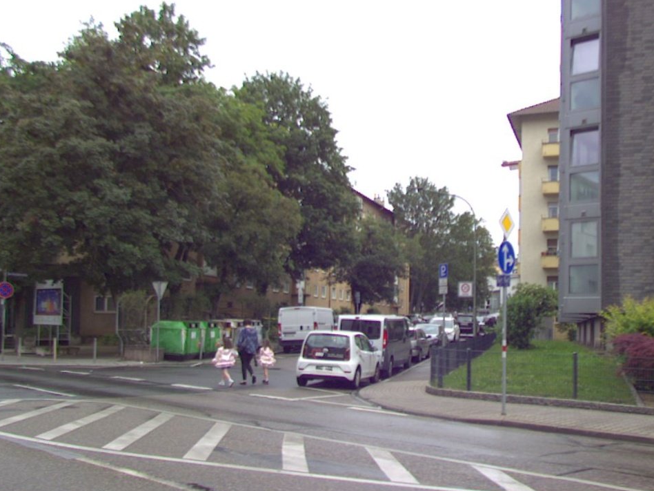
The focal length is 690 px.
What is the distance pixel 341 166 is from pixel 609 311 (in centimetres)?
4087

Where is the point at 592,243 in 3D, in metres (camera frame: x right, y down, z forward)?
(7.59, -0.07, 19.23)

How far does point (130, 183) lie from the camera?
28887mm

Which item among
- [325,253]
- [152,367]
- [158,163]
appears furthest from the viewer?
[325,253]

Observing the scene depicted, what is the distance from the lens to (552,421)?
11.1 metres

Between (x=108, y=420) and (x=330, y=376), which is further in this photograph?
(x=330, y=376)

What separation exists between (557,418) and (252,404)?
607cm

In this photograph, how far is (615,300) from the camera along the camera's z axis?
55.9 feet

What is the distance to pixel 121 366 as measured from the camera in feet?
88.7

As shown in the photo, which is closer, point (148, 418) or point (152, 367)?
point (148, 418)

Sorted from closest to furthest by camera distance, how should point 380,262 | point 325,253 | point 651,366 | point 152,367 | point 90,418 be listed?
1. point 90,418
2. point 651,366
3. point 152,367
4. point 325,253
5. point 380,262

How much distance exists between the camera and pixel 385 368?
2132cm

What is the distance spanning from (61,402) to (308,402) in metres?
4.90

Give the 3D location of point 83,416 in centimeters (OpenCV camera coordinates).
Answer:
(-396, 271, 1139)

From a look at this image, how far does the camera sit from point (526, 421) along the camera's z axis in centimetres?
1117

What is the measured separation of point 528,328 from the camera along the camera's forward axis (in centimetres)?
2316

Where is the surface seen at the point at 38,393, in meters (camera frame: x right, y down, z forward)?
(-6.22, 3.14, 15.22)

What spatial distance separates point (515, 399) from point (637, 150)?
25.2 ft

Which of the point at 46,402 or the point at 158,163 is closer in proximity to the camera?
the point at 46,402

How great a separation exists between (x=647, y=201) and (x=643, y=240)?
0.96 m

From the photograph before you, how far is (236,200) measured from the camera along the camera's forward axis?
35.7m

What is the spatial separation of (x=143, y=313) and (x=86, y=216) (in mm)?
3996

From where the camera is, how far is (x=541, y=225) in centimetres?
5511
